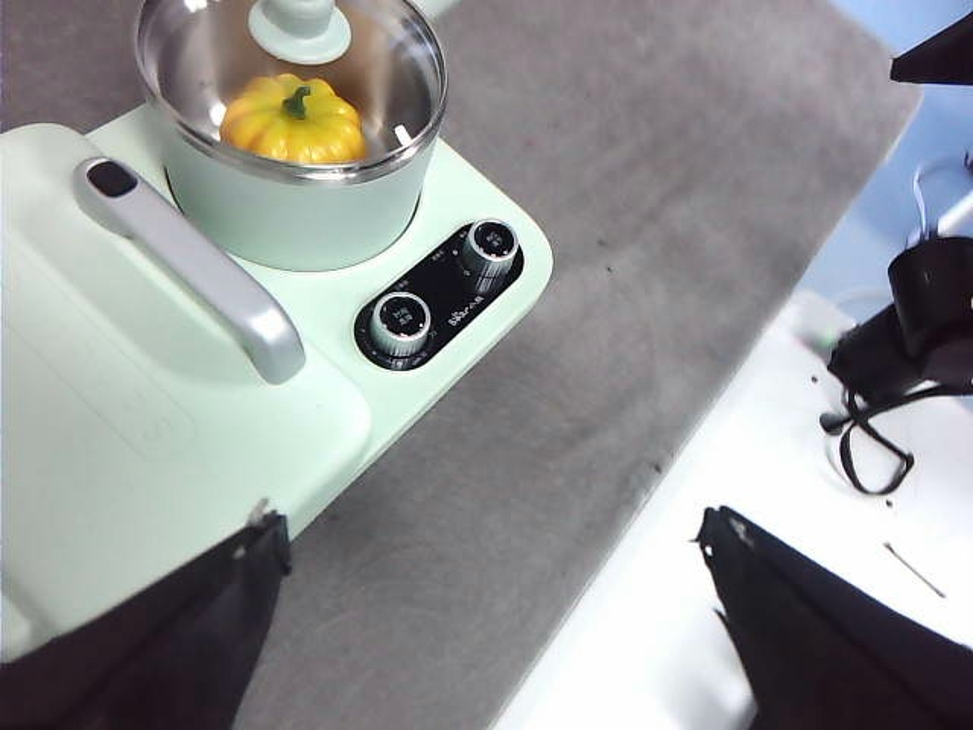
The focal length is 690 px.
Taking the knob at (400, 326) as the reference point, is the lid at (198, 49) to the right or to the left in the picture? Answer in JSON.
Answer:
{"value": "left"}
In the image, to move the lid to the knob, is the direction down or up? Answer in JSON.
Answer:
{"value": "down"}
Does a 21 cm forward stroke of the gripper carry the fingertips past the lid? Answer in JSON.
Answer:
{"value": false}
